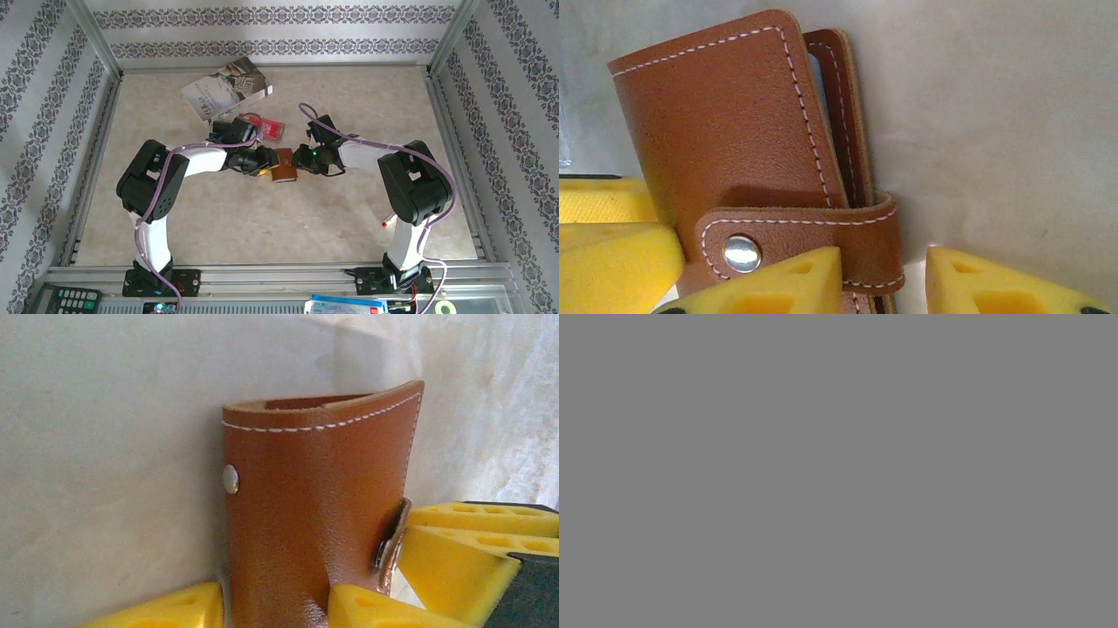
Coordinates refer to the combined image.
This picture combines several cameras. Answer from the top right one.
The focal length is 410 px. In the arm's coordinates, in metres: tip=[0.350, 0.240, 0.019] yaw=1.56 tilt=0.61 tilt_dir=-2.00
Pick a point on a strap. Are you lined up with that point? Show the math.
Strap: at (812, 227)
Where the gripper would land if lowered vertically: (885, 266)
Gap right in the picture ≈ -0.013 m
Gap up in the picture ≈ 0.011 m
Picture right, in the arm's axes = (cos(yaw), sin(yaw)) = (cos(1.56), sin(1.56)) = (0.011, 1.000)
Picture up, in the arm's axes = (-sin(yaw), cos(yaw)) = (-1.000, 0.011)
Move = gap right * picture right + gap up * picture up = -0.013 * (0.011, 1.000) + 0.011 * (-1.000, 0.011) = (-0.011, -0.013) m
Target = tip + move = (0.350, 0.240) + (-0.011, -0.013) = (0.339, 0.227) m
Distance to move = sqrt((-0.011)^2 + (-0.013)^2) = 0.017 m
Lined up (within 0.02 m)? 0.017 < 0.02, so yes
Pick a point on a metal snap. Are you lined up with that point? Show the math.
Metal snap: at (741, 251)
Where the gripper would land if lowered vertically: (885, 266)
Gap right in the picture ≈ -0.029 m
Gap up in the picture ≈ 0.004 m
Picture right, in the arm's axes = (cos(yaw), sin(yaw)) = (cos(1.56), sin(1.56)) = (0.011, 1.000)
Picture up, in the arm's axes = (-sin(yaw), cos(yaw)) = (-1.000, 0.011)
Move = gap right * picture right + gap up * picture up = -0.029 * (0.011, 1.000) + 0.004 * (-1.000, 0.011) = (-0.004, -0.029) m
Target = tip + move = (0.350, 0.240) + (-0.004, -0.029) = (0.346, 0.211) m
Distance to move = sqrt((-0.004)^2 + (-0.029)^2) = 0.029 m
Lined up (within 0.02 m)? 0.029 >= 0.02, so no
